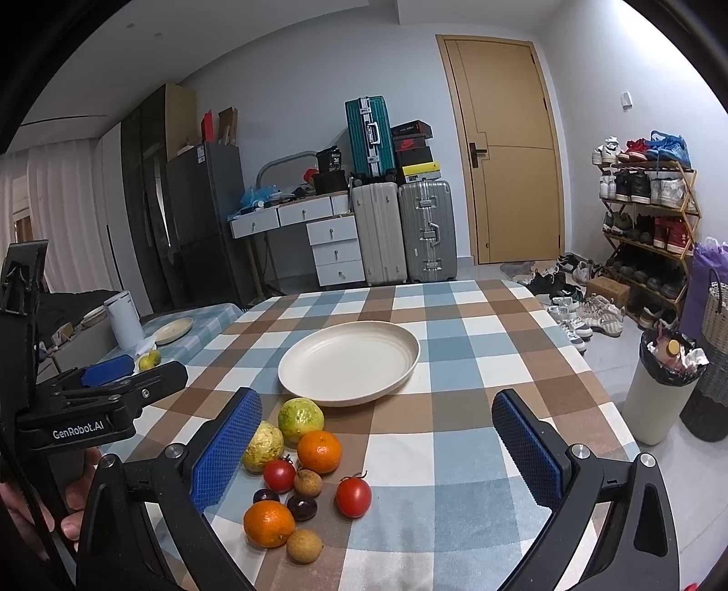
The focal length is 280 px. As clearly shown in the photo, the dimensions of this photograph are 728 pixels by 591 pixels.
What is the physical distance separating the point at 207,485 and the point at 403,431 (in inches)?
9.51

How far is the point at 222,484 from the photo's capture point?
0.225ft

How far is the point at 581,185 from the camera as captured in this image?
209.9cm

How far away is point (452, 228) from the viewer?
2015 millimetres

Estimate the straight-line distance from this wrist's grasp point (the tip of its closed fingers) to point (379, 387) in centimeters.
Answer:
22.9

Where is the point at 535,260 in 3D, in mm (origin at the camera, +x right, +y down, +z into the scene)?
(1796, -608, 2747)

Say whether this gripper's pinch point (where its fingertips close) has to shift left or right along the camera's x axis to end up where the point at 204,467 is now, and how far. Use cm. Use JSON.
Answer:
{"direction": "left", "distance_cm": 5.2}

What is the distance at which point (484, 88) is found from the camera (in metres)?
2.021

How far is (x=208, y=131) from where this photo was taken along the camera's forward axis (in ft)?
6.589

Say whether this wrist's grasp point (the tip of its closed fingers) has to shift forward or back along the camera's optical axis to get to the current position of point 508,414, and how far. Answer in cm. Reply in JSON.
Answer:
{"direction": "back", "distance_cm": 3.6}

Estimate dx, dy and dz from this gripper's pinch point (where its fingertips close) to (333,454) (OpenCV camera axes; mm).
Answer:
(-40, 92, 102)

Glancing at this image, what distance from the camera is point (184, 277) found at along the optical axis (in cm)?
235.7

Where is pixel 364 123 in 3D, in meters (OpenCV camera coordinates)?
(-0.090, -1.440, 1.749)

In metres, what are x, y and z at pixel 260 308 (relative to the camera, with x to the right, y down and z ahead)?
(-0.318, -0.018, 0.720)

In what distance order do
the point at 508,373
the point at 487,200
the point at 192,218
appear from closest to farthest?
1. the point at 508,373
2. the point at 192,218
3. the point at 487,200

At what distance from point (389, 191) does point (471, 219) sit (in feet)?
3.731

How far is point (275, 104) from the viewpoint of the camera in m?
2.138

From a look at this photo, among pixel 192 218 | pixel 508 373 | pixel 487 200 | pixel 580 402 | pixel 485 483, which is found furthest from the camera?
pixel 487 200

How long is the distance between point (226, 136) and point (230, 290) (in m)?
1.664

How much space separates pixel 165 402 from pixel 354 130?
212.9cm

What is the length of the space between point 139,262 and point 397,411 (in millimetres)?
3574

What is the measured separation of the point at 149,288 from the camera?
249.4 cm

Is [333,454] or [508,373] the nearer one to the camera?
[333,454]

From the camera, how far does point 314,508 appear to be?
0.616ft

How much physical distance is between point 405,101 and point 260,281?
7.556ft

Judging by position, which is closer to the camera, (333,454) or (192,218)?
(333,454)

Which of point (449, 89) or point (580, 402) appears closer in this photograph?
point (580, 402)
